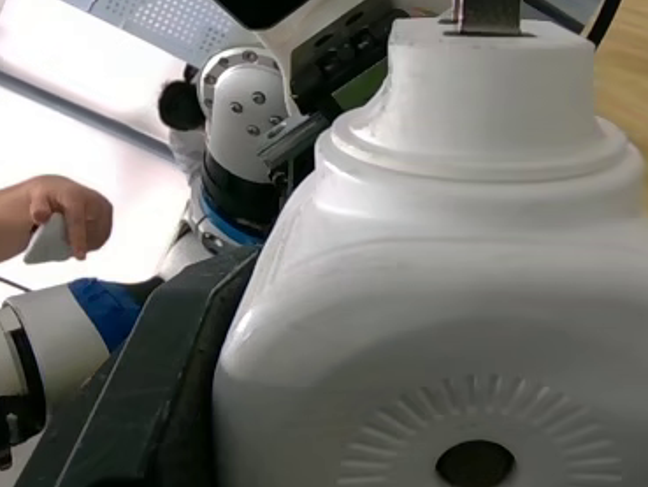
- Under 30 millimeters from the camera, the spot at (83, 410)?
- no
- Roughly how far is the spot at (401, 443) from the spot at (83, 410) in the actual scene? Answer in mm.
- 31 millimeters or so.
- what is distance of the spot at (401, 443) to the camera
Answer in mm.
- Maybe 70 millimeters.
